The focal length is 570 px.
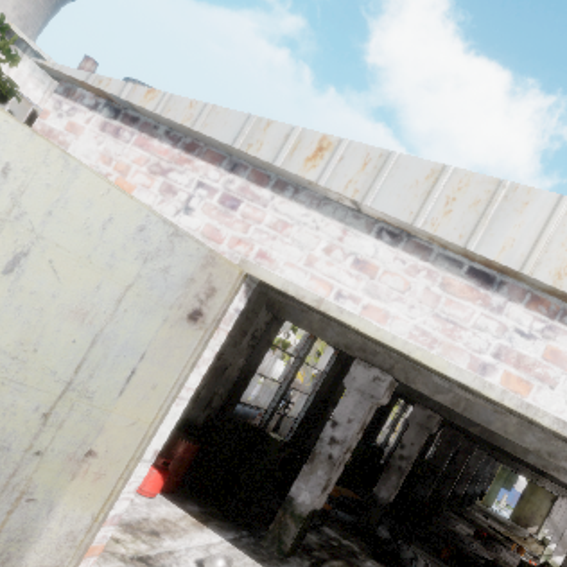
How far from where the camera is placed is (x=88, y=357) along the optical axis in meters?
5.23

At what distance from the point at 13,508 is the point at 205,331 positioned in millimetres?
2189

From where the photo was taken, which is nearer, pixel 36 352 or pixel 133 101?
pixel 36 352

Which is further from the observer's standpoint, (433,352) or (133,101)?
(133,101)

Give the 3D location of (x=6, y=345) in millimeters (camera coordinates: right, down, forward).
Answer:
(-2040, 512, 4844)

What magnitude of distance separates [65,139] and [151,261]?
294 centimetres

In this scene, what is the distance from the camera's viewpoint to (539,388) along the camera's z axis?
175 inches

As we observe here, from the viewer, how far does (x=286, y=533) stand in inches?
408

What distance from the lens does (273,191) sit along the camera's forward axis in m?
6.17

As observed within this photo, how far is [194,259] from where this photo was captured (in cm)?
558

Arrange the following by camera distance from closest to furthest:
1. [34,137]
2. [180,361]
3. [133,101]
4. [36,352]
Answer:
[34,137]
[36,352]
[180,361]
[133,101]

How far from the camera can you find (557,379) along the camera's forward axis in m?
4.40

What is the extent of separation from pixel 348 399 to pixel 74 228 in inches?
274

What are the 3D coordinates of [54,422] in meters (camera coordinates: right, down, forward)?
(-1.87, 1.20, 5.19)

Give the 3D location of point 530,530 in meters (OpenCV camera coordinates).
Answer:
(20.97, 21.04, 43.92)

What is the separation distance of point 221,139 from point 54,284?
2.32m

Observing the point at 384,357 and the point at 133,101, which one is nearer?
the point at 133,101

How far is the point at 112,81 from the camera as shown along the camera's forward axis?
7183mm

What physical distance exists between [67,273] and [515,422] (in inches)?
298

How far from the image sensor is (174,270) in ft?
18.0

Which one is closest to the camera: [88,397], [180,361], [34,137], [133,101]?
[34,137]

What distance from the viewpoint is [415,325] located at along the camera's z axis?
16.6 feet

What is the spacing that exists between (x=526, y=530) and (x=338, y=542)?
39254 mm
